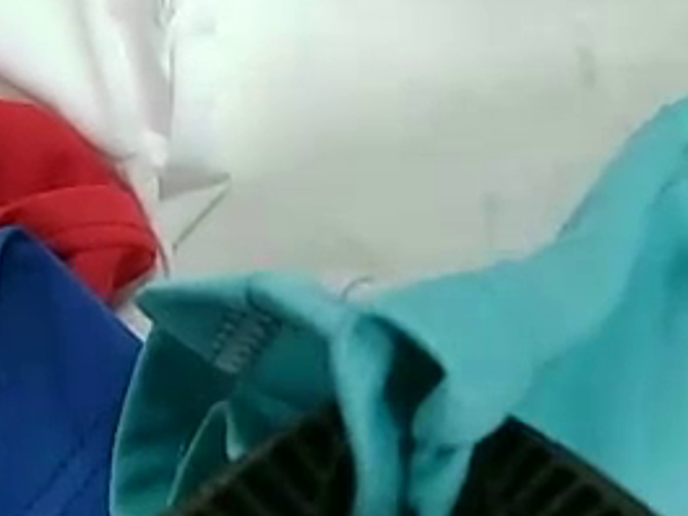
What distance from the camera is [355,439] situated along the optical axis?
0.123 meters

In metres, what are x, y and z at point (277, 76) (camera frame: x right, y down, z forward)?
(-0.017, -0.047, 0.312)

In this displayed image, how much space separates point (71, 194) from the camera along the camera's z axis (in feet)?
0.927

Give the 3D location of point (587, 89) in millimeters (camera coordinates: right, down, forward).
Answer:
(62, -43, 294)

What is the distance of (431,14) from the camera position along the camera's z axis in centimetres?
30.3

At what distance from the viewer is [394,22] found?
12.03 inches

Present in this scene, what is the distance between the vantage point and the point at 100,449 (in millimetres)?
263

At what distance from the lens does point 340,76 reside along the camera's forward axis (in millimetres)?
309

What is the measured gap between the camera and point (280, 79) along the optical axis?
0.312 meters

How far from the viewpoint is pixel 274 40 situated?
313 mm

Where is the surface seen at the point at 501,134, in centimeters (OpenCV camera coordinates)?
(4.0, -3.2, 29.9)

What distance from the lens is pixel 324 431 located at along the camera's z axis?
12.4cm
